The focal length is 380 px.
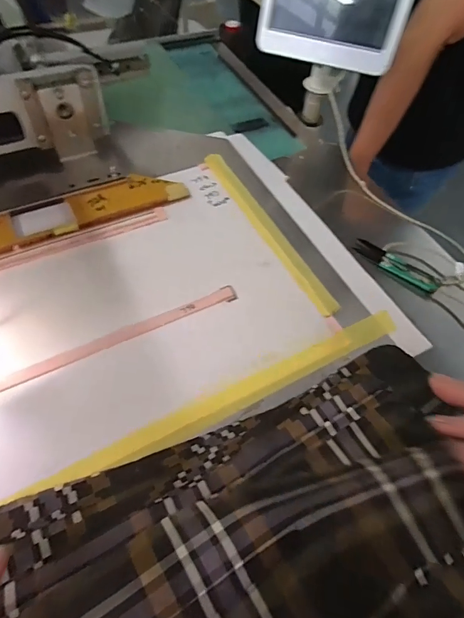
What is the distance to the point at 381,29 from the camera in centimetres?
40.2

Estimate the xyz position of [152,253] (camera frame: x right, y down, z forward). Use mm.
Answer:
(-91, -63, 432)

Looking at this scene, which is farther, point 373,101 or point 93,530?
point 373,101

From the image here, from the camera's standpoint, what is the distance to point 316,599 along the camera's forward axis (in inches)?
10.00

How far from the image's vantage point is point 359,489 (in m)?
0.246

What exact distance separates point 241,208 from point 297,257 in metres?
0.102

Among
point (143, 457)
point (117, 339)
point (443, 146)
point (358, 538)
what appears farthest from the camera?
point (443, 146)

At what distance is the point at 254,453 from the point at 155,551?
0.098 m

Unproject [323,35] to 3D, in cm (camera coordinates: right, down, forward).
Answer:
(10.1, -30.2, 41.9)

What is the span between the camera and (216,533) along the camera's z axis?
25.6 cm

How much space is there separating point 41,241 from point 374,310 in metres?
0.374

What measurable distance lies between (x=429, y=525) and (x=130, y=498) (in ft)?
0.698

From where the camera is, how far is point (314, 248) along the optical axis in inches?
18.00

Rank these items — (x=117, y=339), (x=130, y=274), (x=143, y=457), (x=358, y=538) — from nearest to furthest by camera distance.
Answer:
1. (x=358, y=538)
2. (x=143, y=457)
3. (x=117, y=339)
4. (x=130, y=274)

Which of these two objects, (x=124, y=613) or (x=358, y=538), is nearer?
(x=124, y=613)

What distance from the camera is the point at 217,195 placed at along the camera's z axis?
1.591 ft

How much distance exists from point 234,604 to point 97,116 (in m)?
0.499

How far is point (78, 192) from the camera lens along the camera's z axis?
1.501 feet

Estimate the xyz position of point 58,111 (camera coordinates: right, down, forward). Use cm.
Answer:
(-19.4, -22.0, 42.3)

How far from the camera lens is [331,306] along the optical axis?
40.7 cm

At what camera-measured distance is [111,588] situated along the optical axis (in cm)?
23.5

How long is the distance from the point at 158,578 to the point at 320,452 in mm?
144

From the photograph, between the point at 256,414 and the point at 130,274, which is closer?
the point at 256,414
